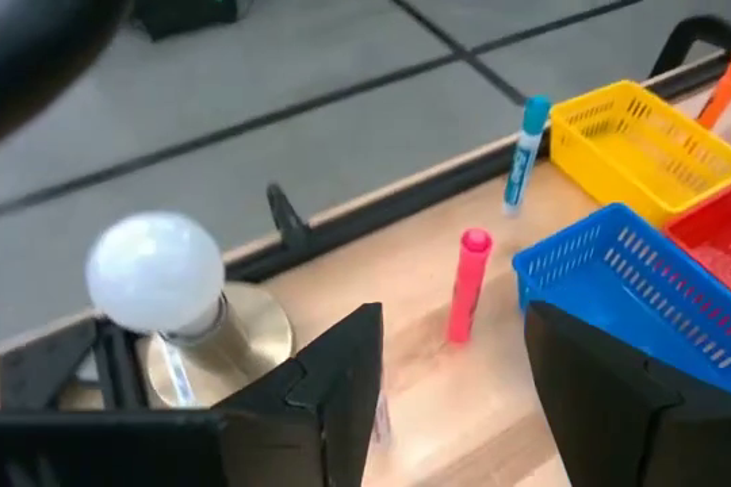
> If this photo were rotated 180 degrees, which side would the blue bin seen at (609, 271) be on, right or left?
Left
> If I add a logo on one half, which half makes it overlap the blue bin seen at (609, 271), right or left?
Right
